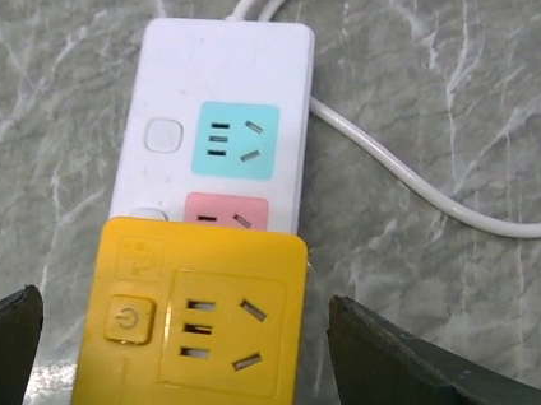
Subtracting the camera distance of the yellow cube adapter from that of the power strip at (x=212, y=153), is the result negative or positive?
Options: positive | negative
positive
Would the yellow cube adapter survive a crop that discards the left half of the image?
Options: no | yes
no
Would the yellow cube adapter survive a crop that discards the right half of the image?
Options: yes | no
yes
